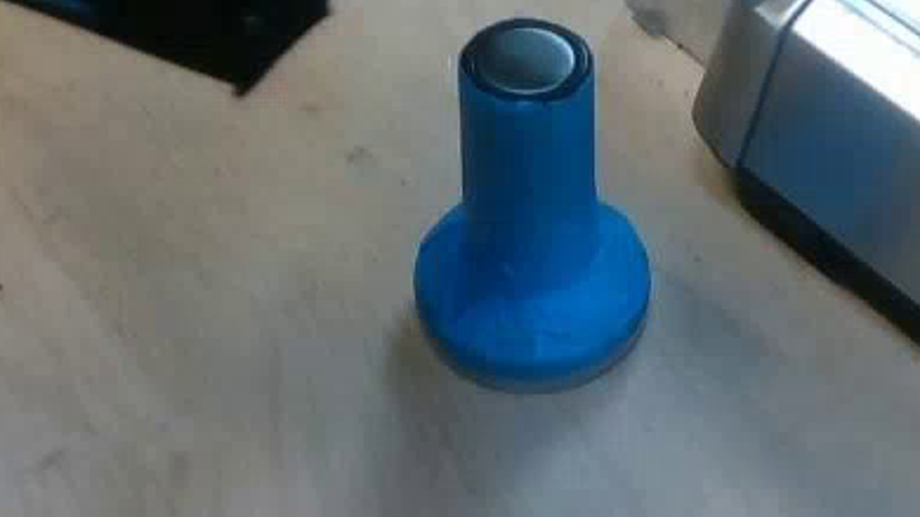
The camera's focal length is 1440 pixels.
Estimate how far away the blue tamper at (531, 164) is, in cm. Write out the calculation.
Physical size: about 7.5 cm
Edge pixels: (531, 20), (531, 388)
Size in the image = 388 - 20 = 368 px
Distance = focal length * physical size / size in the image = 1440 * 7.5 / 368 = 29.3 cm
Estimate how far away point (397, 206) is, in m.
0.336
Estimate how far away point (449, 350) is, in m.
0.299
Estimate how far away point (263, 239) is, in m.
0.330
